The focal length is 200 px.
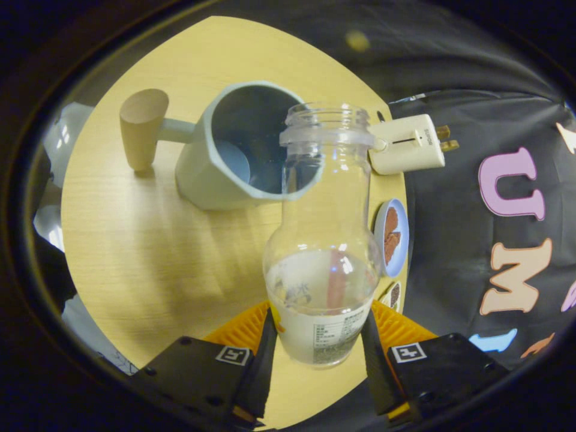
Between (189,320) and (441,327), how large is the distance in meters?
0.895

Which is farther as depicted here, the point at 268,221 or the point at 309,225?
the point at 268,221

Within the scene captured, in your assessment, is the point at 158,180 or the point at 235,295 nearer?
the point at 158,180

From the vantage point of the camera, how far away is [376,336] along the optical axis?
0.255 feet

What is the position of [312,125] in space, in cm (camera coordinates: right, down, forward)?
(0.9, -4.5, 7.5)

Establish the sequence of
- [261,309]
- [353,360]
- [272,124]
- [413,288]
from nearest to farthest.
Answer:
[261,309]
[272,124]
[353,360]
[413,288]

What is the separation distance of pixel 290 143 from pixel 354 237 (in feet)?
0.184

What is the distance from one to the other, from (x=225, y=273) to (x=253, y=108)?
178mm

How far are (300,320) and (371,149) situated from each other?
40.3cm

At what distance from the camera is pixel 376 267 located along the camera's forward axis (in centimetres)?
8.7

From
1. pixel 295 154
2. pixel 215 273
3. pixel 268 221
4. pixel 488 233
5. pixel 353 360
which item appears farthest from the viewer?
pixel 488 233

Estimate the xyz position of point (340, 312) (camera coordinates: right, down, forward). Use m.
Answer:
(0.023, 0.052, 0.079)

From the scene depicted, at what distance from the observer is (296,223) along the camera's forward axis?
88 mm

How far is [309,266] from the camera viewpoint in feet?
0.267

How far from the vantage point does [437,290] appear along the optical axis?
22.01 inches

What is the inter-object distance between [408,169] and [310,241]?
1.239 ft

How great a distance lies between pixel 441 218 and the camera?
59.4cm

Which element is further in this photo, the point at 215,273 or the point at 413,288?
the point at 413,288

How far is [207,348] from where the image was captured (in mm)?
66

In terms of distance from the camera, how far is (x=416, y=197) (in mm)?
692

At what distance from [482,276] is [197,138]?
869 mm

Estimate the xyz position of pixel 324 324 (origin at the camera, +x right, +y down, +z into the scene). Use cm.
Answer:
(1.6, 6.1, 8.2)

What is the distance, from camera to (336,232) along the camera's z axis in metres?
0.082
